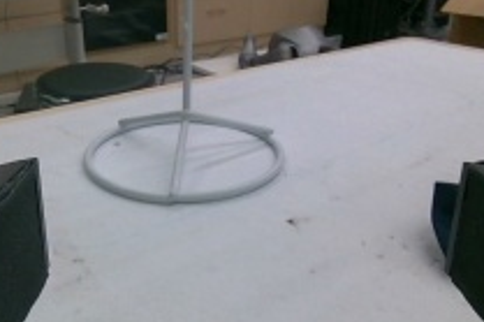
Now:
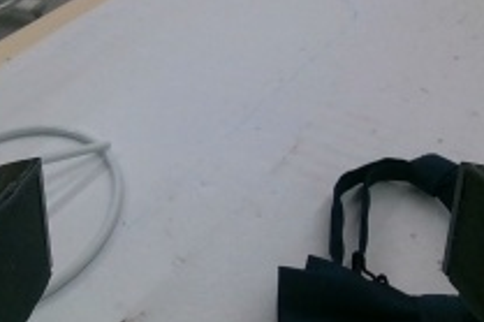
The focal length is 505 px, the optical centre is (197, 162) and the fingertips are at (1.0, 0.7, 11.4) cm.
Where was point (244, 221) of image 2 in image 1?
[388, 186]
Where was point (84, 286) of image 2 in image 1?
[256, 198]
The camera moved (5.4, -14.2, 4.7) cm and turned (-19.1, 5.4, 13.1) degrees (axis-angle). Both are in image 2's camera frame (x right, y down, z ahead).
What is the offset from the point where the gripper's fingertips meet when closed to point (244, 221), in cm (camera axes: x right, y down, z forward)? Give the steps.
Match in image 1: (388, 186)
Lens distortion: small
Corrected for the turn = (388, 186) rotated by (19.1, -5.4, -13.1) degrees = (325, -24)
Shift in y = -24 - 221 = -245 px
Pixels from centre = -24 - 162 = -186 px
Depth = (focal length * move down - pixels from centre * move ahead) / shift = (505 * (-14.2) - (-186) * 4.7) / (-245) = (-7171 - (-874.2)) / (-245) = -6296.8 / (-245) = 25.7 cm
Right of the camera = (x - centre x) * depth / focal length = (244 - 197) * 25.7 / 505 = 2.4 cm
Down from the camera = (y - centre y) * depth / focal length = (221 - 162) * 25.7 / 505 = 3.0 cm
From the fingertips = (right, down, depth) - fingertips = (2.4, 3.0, 25.7) - (1.0, 0.7, 11.4) = (1.4, 2.3, 14.3) cm
Would the fingertips close on that exact spot? no
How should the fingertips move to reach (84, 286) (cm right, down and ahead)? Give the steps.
Match in image 1: (256, 198)
Lens distortion: small
Corrected for the turn = (256, 198) rotated by (19.1, -5.4, -13.1) degrees = (196, 19)
Shift in y = 19 - 286 = -267 px
Pixels from centre = 19 - 162 = -143 px
Depth = (focal length * move down - pixels from centre * move ahead) / shift = (505 * (-14.2) - (-143) * 4.7) / (-267) = (-7171 - (-672.1)) / (-267) = -6498.9 / (-267) = 24.3 cm
Right of the camera = (x - centre x) * depth / focal length = (84 - 197) * 24.3 / 505 = -5.4 cm
Down from the camera = (y - centre y) * depth / focal length = (286 - 162) * 24.3 / 505 = 6.0 cm
From the fingertips = (right, down, depth) - fingertips = (-5.4, 6.0, 24.3) - (1.0, 0.7, 11.4) = (-6.4, 5.3, 12.9) cm
Would the fingertips close on that exact spot? no
